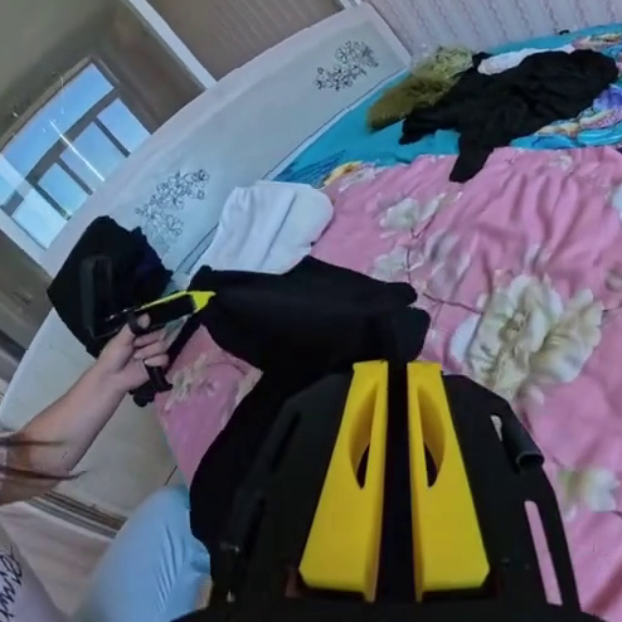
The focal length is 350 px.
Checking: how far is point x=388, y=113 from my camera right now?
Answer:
42.9 inches
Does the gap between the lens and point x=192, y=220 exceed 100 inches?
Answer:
No
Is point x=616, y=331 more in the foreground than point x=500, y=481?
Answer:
No
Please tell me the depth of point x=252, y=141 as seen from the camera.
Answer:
53.0 inches
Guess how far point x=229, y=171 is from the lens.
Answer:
52.4 inches
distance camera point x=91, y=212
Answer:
45.4 inches
